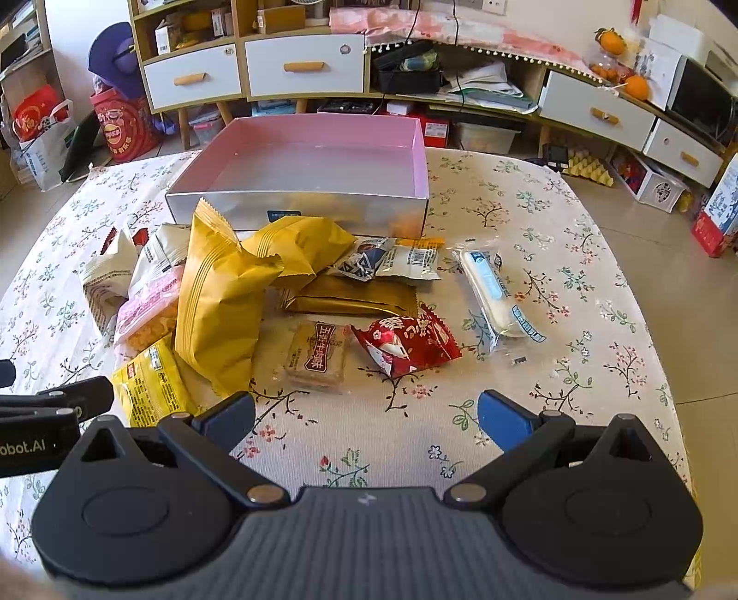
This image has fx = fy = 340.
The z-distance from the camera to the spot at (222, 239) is 7 in.
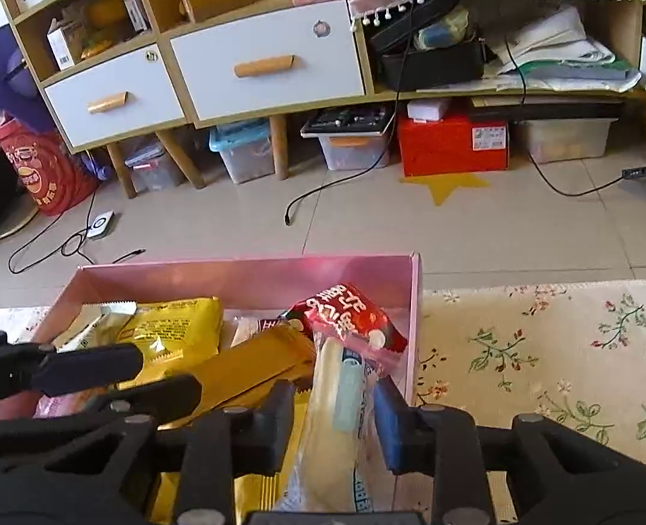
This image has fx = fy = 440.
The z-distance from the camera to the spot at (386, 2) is 26 in.
